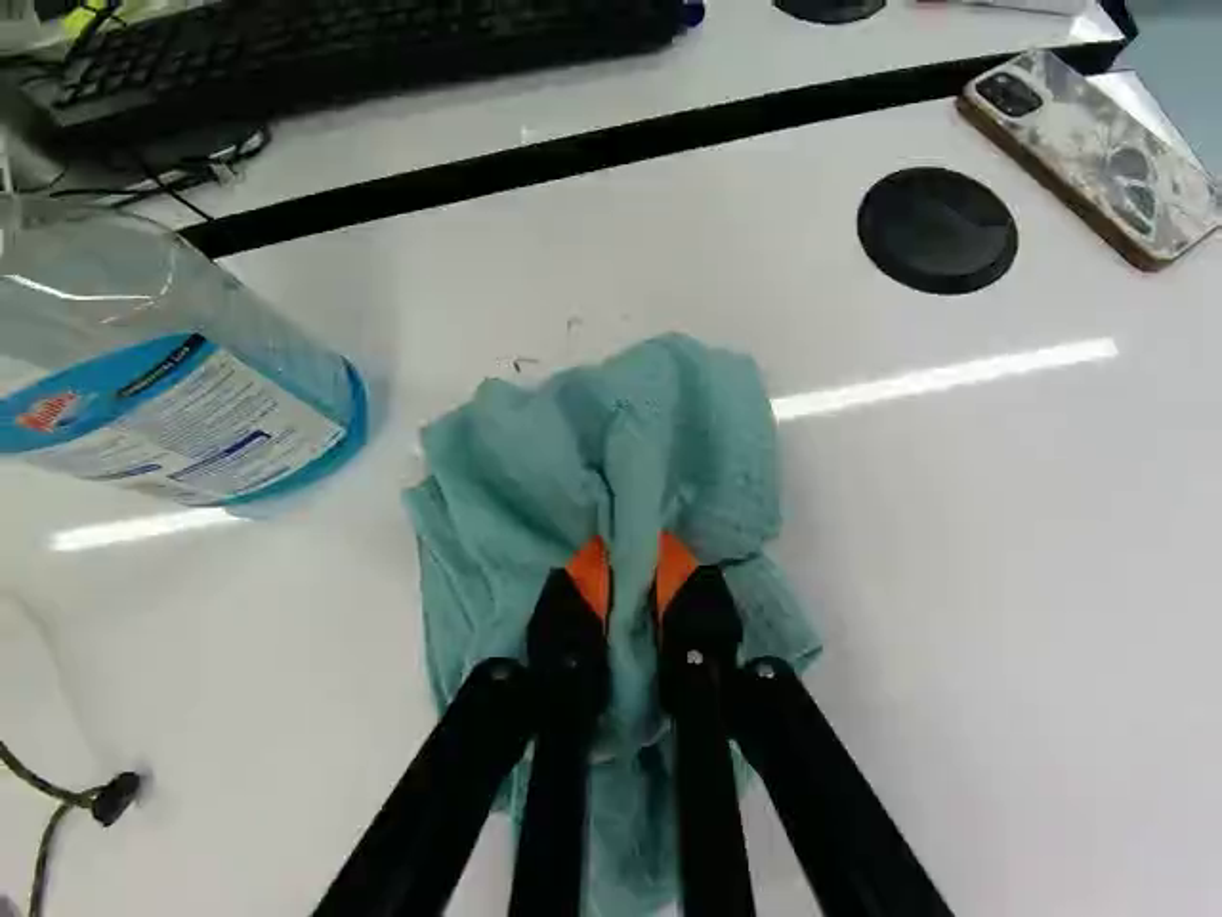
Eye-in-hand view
Query: Estimate the camera's range to the phone located at (1142, 195).
Result: Roughly 253 mm
Query: How far apart, point to point, are the phone located at (1142, 195) and the keyboard located at (231, 62)?
Result: Roughly 573 mm
Query: Estimate the camera's range to the green towel.
Result: Roughly 151 mm
Query: How far away does the keyboard sit from the point where this was shot?
Result: Roughly 287 mm
Query: From this photo, how wide is the black disc located at (936, 230)?
Result: Roughly 91 mm
Query: What's the distance to the black disc located at (936, 230) from the camera position?
Result: Roughly 263 mm
Query: What distance is there between the black disc located at (936, 230) and the green towel located at (652, 440)?
Result: Roughly 243 mm
